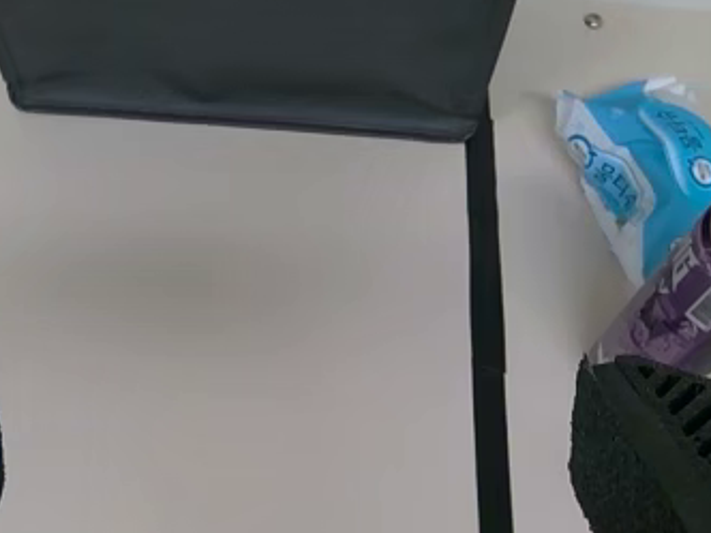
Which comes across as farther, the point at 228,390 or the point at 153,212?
the point at 153,212

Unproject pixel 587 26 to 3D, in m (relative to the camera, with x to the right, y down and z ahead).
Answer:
(0.163, -0.167, 0.603)

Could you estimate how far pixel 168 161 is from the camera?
1.703ft

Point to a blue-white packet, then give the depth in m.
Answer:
(649,165), 0.479 m

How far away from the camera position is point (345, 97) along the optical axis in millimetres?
516

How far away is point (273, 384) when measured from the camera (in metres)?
0.456

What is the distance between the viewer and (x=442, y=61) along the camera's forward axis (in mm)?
488

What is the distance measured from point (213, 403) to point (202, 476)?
40mm

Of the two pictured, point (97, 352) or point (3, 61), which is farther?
point (3, 61)

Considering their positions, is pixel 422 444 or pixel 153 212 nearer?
pixel 422 444

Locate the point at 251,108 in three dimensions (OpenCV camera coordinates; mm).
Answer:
(-64, -96, 523)

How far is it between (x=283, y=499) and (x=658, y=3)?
444mm

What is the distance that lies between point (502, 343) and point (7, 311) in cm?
27.8

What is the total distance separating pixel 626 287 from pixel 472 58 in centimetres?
16.2

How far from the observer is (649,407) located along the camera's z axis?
0.098 meters

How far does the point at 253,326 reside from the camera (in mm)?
471

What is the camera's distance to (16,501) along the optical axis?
0.414m

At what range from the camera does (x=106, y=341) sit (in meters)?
0.460
